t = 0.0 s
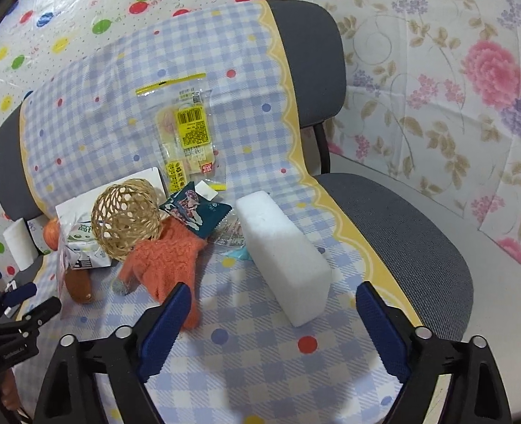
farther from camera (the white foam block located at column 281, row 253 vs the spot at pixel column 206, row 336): the spot at pixel column 206, row 336
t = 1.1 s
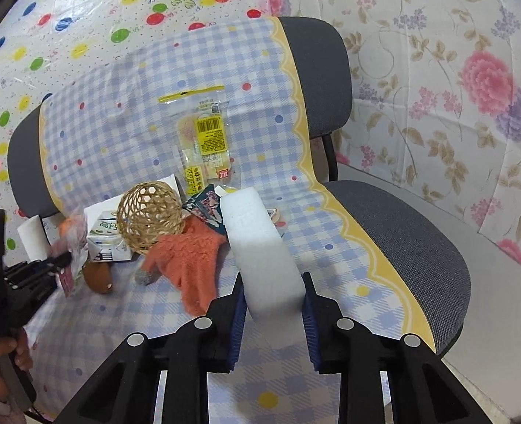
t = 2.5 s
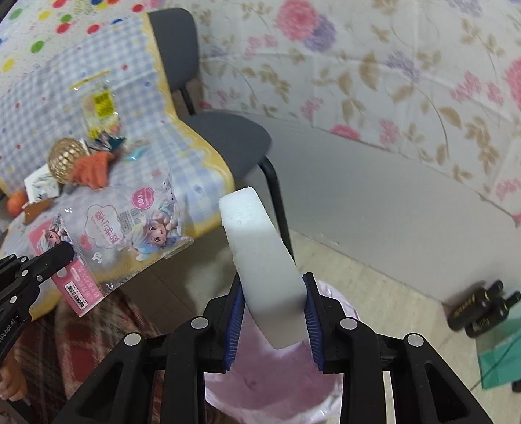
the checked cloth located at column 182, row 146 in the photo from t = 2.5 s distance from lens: 372 millimetres
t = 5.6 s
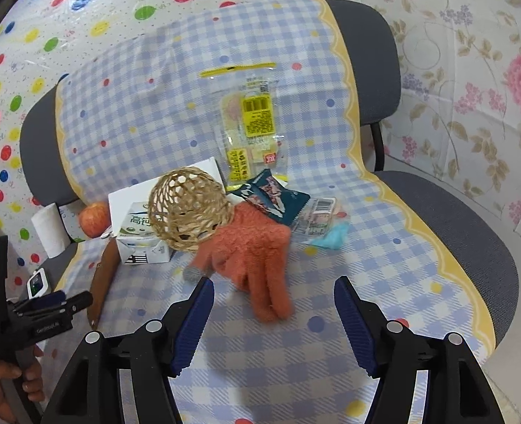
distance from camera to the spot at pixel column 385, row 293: 173 millimetres
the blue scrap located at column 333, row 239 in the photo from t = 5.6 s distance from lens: 243 millimetres
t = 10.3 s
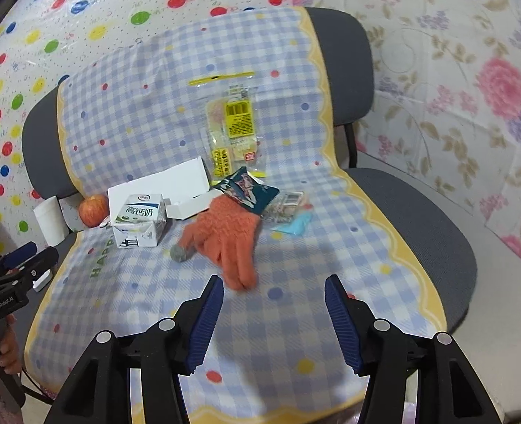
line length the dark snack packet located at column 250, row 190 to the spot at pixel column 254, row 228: 63 millimetres
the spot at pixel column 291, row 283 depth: 225 millimetres
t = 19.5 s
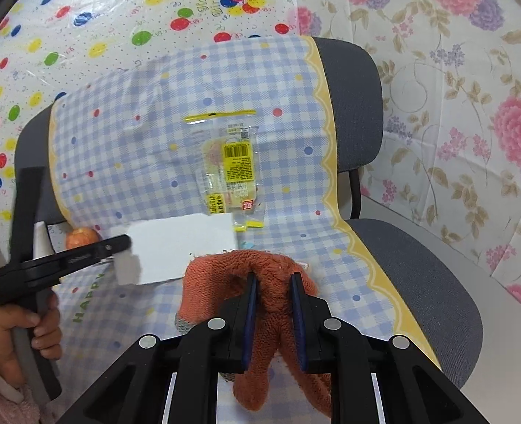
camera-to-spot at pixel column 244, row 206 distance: 398 millimetres
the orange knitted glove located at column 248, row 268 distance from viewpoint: 118 millimetres
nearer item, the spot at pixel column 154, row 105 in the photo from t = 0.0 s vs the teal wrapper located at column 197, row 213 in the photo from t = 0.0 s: the teal wrapper located at column 197, row 213 in the photo from t = 0.0 s
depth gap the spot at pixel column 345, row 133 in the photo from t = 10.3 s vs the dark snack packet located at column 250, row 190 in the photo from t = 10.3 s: 134 millimetres
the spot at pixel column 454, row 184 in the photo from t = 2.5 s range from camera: 350 millimetres
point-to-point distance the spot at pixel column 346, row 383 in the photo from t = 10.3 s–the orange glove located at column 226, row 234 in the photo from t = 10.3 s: 194 millimetres
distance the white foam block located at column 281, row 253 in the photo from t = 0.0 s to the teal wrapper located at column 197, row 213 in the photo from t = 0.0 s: 137 millimetres
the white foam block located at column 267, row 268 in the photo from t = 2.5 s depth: 113 millimetres
